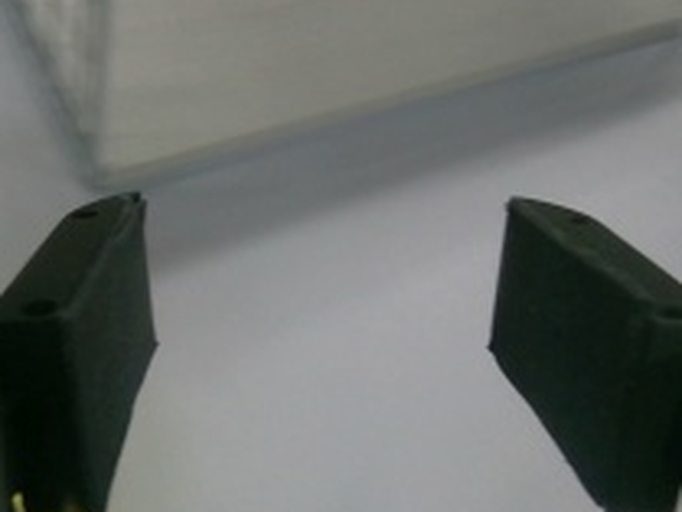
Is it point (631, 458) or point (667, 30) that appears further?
point (667, 30)

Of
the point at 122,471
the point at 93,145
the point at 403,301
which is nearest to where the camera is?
the point at 122,471

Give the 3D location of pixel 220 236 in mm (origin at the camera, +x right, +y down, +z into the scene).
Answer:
(-50, -8, 288)

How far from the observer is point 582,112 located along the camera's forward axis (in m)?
0.405

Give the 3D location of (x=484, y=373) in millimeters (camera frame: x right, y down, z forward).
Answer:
(59, 49, 299)

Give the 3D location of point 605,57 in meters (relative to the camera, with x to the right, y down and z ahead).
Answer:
(0.156, -0.118, 0.438)

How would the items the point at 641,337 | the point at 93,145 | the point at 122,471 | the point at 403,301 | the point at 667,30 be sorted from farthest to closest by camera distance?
the point at 667,30, the point at 403,301, the point at 93,145, the point at 122,471, the point at 641,337

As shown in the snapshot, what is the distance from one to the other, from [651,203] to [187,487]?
0.283 metres

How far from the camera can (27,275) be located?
0.271ft

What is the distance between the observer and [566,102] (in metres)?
0.405

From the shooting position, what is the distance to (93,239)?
0.301 ft

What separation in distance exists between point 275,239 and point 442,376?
88 millimetres

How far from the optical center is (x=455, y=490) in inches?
10.57

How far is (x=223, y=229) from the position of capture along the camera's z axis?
0.291 meters

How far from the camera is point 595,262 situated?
9.0 cm

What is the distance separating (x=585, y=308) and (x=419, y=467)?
7.53 inches

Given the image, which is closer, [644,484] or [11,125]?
[644,484]

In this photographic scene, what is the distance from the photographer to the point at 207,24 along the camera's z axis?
32.6cm

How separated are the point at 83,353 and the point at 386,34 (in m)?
0.314

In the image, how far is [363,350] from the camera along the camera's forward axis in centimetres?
28.5

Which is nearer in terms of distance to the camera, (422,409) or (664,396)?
(664,396)

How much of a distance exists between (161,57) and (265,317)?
126mm

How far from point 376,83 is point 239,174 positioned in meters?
0.084
